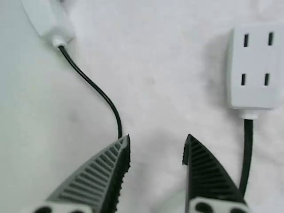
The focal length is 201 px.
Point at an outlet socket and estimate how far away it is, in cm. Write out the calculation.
Position in the image: (255, 66)
Edge pixels: (249, 109), (257, 23)
Apparent size = sqrt((257 - 249)^2 + (109 - 23)^2) = 86 px
Actual size ≈ 5.4 cm
Distance from the camera = focal length * actual size / apparent size = 201 * 5.4 / 86 = 12.6 cm
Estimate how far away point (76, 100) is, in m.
0.17
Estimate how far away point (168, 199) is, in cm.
16.5
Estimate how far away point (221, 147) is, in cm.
14.8
